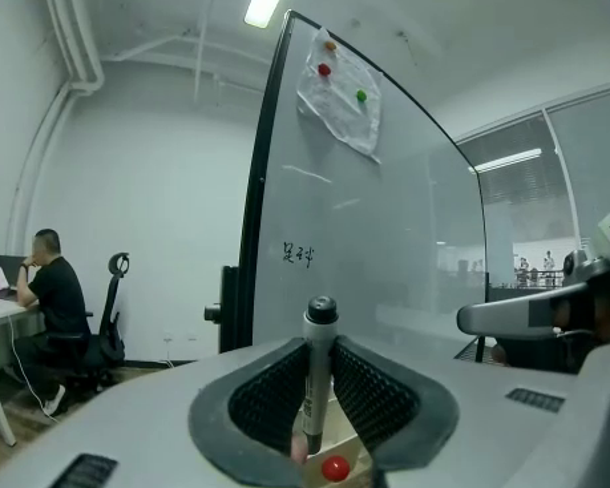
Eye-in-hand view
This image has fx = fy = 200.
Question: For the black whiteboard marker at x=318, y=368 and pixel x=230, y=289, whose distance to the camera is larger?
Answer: pixel x=230, y=289

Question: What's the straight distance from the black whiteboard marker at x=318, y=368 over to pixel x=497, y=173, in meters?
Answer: 2.229 m

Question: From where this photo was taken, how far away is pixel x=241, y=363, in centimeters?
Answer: 7.7 cm

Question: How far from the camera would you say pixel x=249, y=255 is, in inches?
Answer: 9.5 in

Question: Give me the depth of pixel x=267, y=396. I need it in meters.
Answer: 0.073 m

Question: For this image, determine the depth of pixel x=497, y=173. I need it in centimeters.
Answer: 130.3 cm

